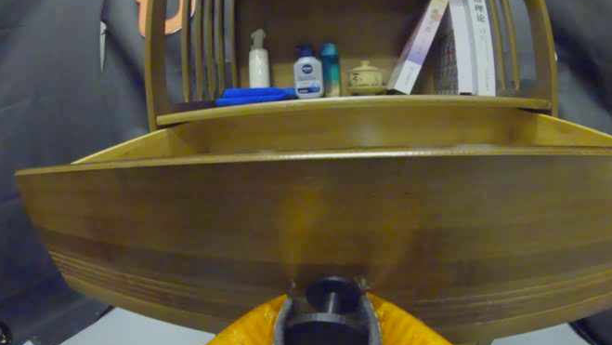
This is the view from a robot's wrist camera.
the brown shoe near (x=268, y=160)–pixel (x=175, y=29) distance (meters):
Not in view
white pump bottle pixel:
(x=259, y=61)
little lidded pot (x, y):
(x=366, y=77)
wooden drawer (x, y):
(x=360, y=222)
